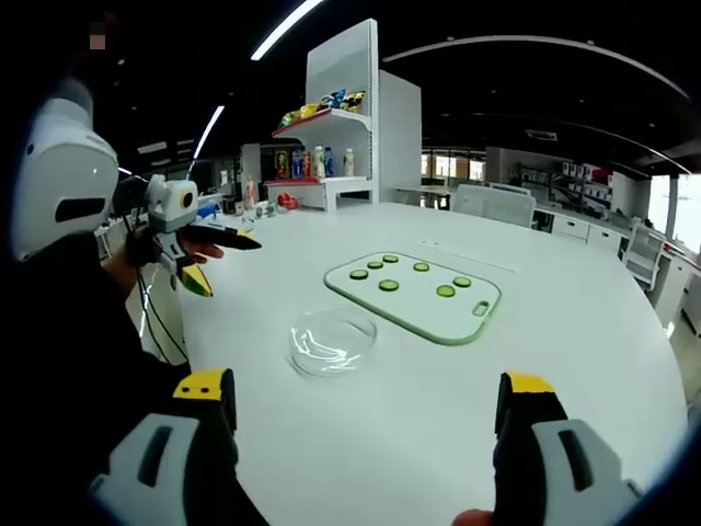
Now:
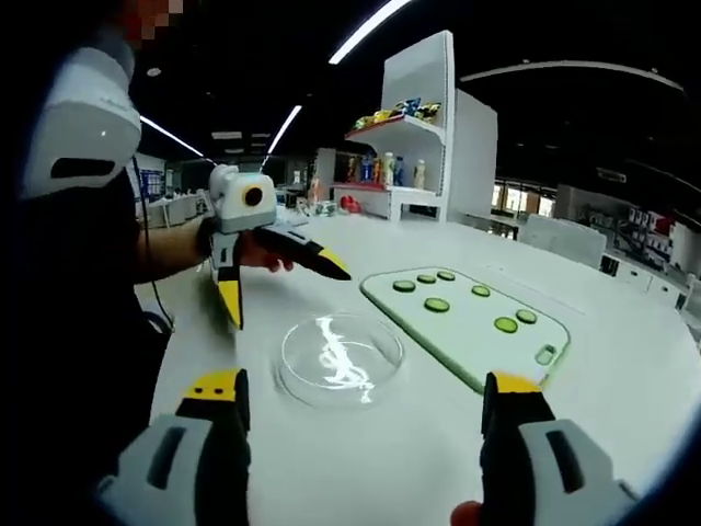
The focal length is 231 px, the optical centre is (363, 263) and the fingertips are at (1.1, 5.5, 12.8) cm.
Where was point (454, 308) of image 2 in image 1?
[402, 285]
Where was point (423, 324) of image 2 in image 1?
[381, 302]
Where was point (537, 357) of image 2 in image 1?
[474, 311]
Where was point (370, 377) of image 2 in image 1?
[354, 351]
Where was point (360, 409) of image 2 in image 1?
[352, 373]
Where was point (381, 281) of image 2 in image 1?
[339, 273]
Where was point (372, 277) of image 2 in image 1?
[332, 271]
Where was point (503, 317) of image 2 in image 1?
[442, 285]
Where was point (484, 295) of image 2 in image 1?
[424, 270]
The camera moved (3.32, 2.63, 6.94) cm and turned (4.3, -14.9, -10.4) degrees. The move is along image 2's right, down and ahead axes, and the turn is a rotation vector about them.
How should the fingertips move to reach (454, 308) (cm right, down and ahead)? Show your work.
Same point in image 1: (402, 285)
Lens distortion: too large to triangulate
Estimated depth ≈ 28.7 cm
Right of the camera ≈ 12.0 cm
Down from the camera ≈ 5.9 cm
Offset = (right, down, depth) - fingertips = (12.0, 5.9, 28.7) - (1.1, 5.5, 12.8) = (10.9, 0.4, 15.9) cm
Between the fingers? no
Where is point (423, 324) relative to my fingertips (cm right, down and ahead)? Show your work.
Same point in image 1: (381, 302)
Lens distortion: too large to triangulate
Estimated depth ≈ 24.7 cm
Right of the camera ≈ 6.7 cm
Down from the camera ≈ 6.8 cm
Offset = (right, down, depth) - fingertips = (6.7, 6.8, 24.7) - (1.1, 5.5, 12.8) = (5.6, 1.3, 11.9) cm
Between the fingers? no
